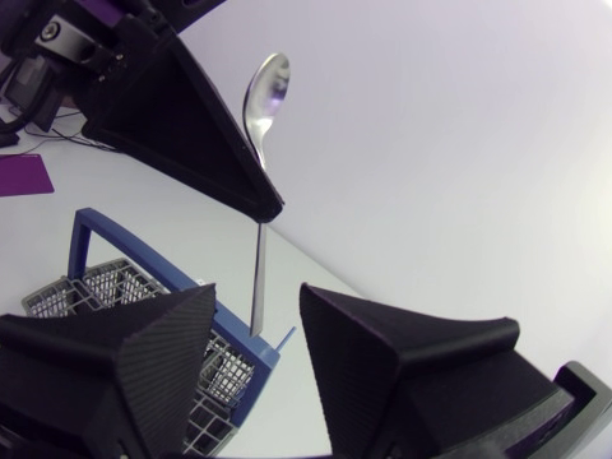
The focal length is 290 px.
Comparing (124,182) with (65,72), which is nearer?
(65,72)

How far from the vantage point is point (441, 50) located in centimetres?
58.9

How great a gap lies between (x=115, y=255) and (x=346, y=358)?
0.51m

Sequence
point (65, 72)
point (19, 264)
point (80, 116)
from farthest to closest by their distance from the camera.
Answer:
1. point (80, 116)
2. point (19, 264)
3. point (65, 72)

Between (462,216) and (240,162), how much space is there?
681 millimetres

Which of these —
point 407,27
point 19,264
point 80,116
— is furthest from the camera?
point 80,116

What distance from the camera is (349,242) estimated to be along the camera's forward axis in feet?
2.58

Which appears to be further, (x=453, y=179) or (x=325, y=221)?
(x=325, y=221)

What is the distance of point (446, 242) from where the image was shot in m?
0.67

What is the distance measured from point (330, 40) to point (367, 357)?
34.43 inches

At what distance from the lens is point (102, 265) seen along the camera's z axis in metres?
0.27

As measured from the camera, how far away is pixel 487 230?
2.026 ft

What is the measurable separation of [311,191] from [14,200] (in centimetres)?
76.4

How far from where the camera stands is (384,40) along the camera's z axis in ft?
2.14

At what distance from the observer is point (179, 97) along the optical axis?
3.67 inches

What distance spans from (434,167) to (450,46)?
1.090 ft

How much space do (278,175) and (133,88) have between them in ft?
2.58

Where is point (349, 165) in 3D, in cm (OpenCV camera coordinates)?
(12.0, -17.0, 75.9)

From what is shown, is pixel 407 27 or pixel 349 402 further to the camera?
pixel 407 27

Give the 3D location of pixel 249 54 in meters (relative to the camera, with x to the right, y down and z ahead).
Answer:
(-0.176, -0.599, 0.847)

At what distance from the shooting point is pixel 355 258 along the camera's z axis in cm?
78.4

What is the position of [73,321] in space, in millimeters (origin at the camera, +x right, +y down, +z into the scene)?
(-58, 25, 53)

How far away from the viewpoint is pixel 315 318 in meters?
0.12
